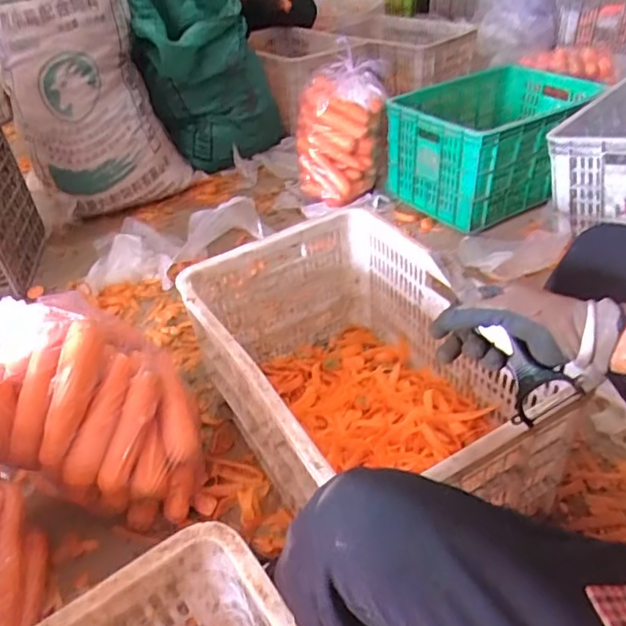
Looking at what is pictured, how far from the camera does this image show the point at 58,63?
1428 mm

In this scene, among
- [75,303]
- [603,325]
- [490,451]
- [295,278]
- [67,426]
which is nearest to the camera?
[603,325]

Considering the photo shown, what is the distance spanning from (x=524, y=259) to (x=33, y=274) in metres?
1.157

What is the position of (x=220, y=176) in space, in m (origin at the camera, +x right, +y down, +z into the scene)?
(-0.289, -0.427, 1.721)

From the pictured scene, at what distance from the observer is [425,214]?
143.3 centimetres

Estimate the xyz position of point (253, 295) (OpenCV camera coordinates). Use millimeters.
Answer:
(-103, -31, 947)

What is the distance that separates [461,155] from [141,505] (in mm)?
1014

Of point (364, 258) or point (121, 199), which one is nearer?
point (364, 258)

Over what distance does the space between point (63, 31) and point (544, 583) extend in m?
1.621

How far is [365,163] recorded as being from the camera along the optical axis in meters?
1.476

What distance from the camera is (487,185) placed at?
1290mm

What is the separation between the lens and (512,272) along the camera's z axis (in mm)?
1201

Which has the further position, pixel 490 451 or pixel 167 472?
pixel 167 472

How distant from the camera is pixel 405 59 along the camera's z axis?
185.5 centimetres

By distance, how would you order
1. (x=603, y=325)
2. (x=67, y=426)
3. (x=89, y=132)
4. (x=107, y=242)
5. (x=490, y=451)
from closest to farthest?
(x=603, y=325)
(x=490, y=451)
(x=67, y=426)
(x=107, y=242)
(x=89, y=132)

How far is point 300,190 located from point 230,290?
2.398 feet

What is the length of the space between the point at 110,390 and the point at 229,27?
47.61 inches

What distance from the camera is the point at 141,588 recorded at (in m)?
0.491

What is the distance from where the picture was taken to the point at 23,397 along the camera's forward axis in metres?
0.732

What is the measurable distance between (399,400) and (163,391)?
14.45 inches

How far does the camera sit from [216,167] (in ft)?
5.834

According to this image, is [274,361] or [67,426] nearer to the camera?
[67,426]

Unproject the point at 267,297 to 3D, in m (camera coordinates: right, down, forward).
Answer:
(-0.081, -0.028, 0.970)
